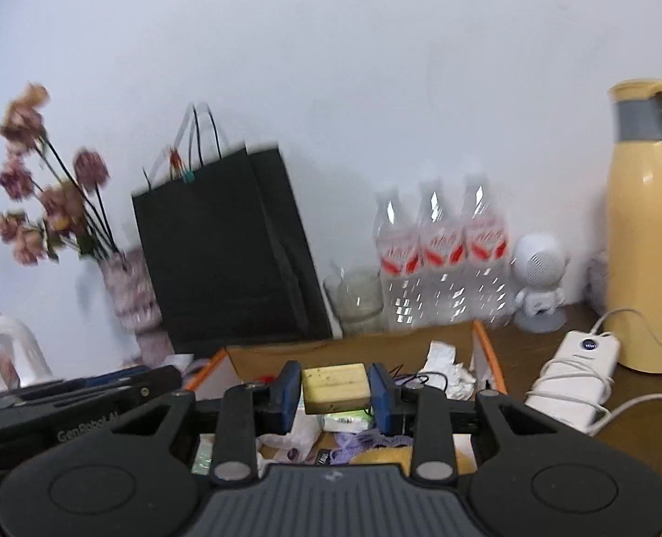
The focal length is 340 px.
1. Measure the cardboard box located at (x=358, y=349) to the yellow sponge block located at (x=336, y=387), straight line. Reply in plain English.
approx 28.3 cm
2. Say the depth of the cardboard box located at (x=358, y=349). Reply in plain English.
Its depth is about 39.7 cm.
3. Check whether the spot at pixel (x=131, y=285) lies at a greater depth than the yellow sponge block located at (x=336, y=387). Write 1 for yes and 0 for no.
1
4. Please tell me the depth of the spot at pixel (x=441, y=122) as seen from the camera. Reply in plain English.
Its depth is about 44.2 cm.
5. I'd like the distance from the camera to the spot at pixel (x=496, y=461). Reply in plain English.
The camera is 5.3 cm from the spot at pixel (x=496, y=461).
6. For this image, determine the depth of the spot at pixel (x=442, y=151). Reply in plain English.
Looks like 45.5 cm.
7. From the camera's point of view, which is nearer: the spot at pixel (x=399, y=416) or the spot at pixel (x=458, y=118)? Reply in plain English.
That would be the spot at pixel (x=399, y=416).
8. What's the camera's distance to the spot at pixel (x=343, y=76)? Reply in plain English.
Maybe 45.5 cm.
